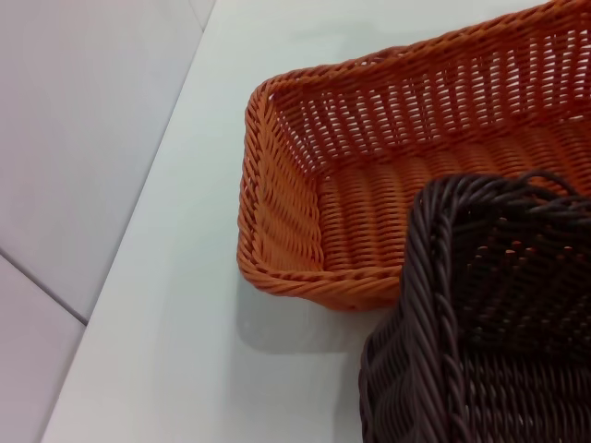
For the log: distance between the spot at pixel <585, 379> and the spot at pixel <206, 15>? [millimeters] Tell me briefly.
Estimated: 588 mm.
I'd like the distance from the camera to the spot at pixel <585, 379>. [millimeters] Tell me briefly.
Maybe 322 mm.
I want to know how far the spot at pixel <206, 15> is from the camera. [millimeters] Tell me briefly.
Maybe 708 mm.
